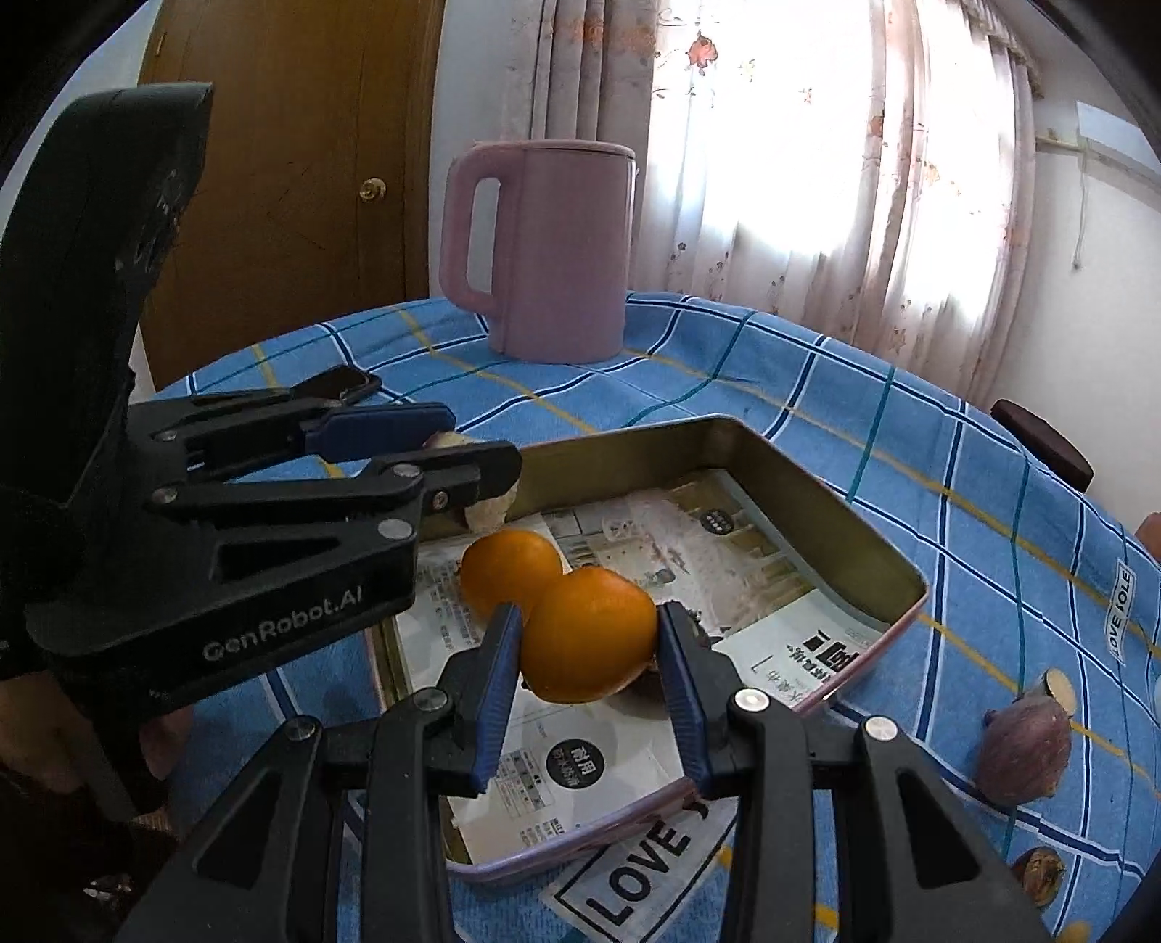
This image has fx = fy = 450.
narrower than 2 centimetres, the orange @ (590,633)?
nope
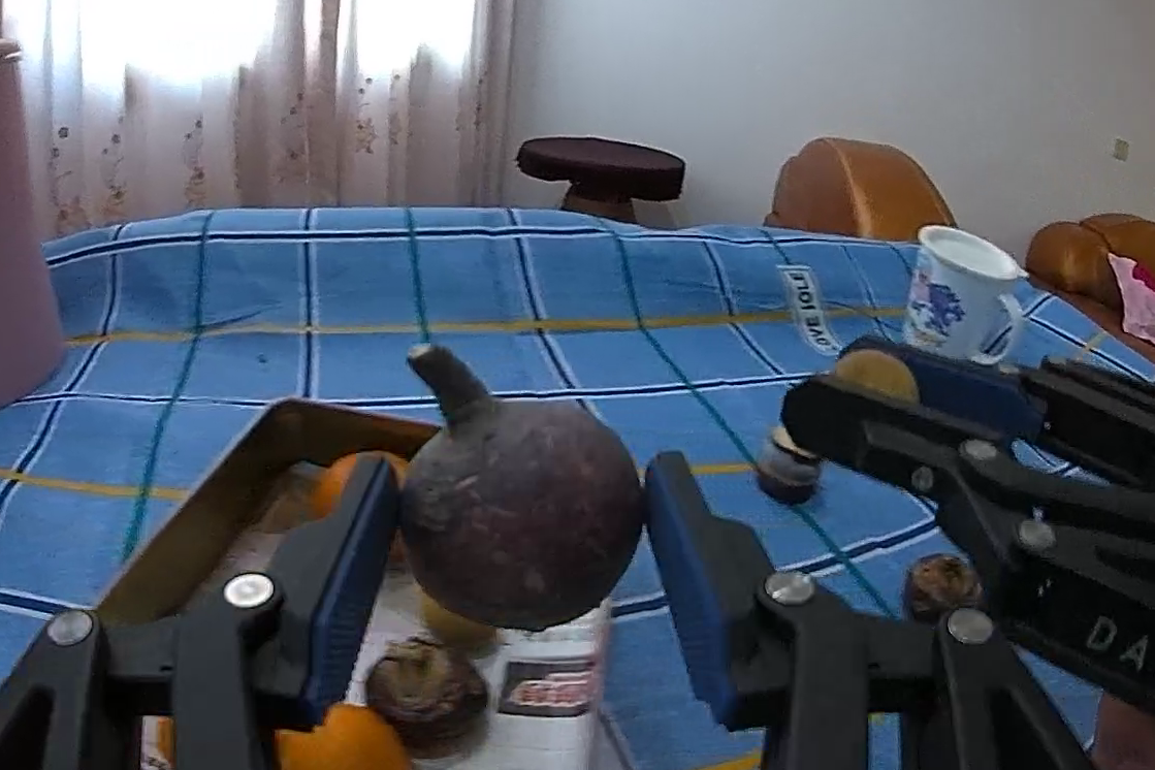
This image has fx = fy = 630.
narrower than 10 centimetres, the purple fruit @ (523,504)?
yep
